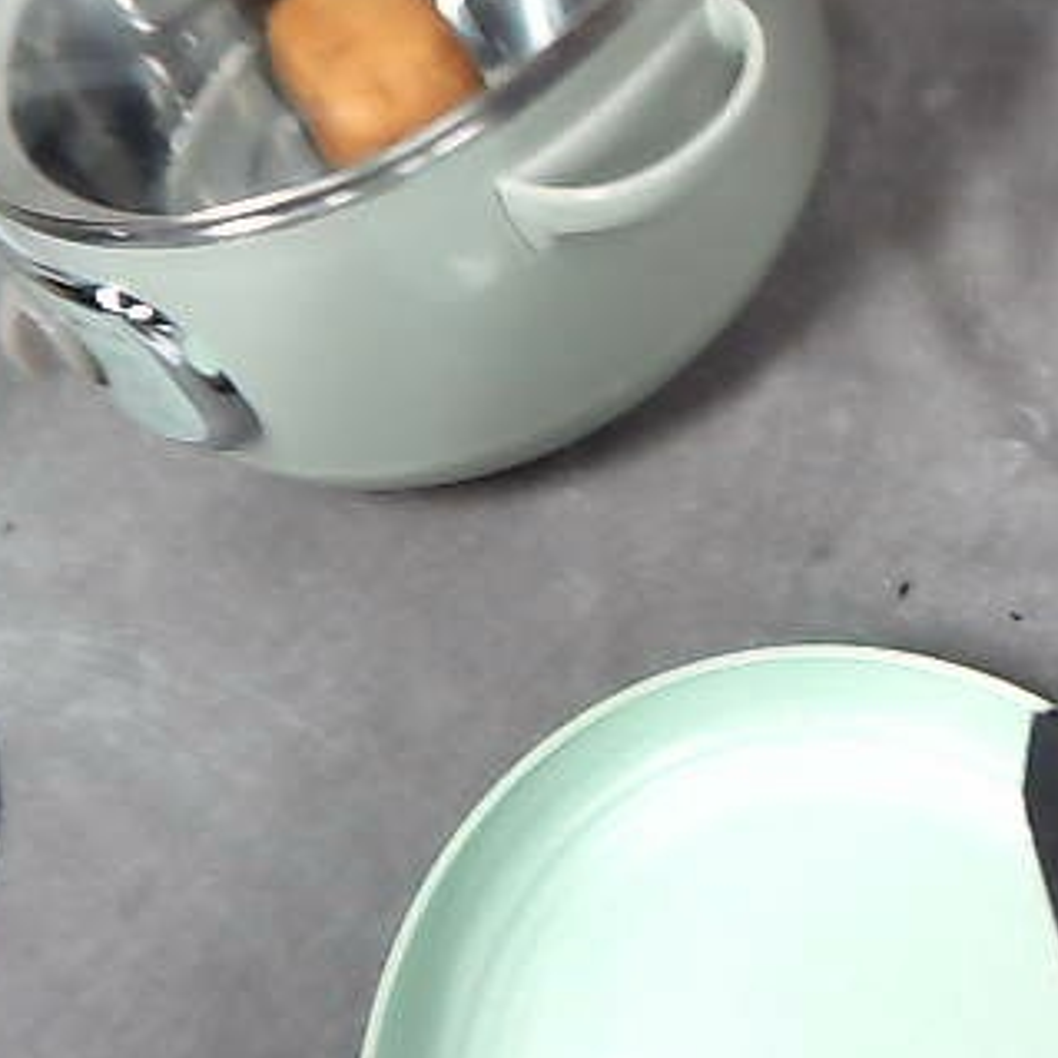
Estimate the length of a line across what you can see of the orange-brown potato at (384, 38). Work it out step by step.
Actual size ≈ 4.9 cm
Opposite edges: (290, 93), (436, 8)
Size in the image = sqrt((436 - 290)^2 + (93 - 8)^2) = 169 px
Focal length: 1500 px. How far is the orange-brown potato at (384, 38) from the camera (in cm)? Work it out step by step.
Distance = focal length * actual size / size in the image = 1500 * 4.9 / 169 = 43.5 cm
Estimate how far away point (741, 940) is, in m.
0.34
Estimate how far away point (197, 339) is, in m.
0.38
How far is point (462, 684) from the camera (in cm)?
41.5
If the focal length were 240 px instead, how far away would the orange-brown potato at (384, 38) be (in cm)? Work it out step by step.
Distance = focal length * actual size / size in the image = 240 * 4.9 / 169 = 7.0 cm
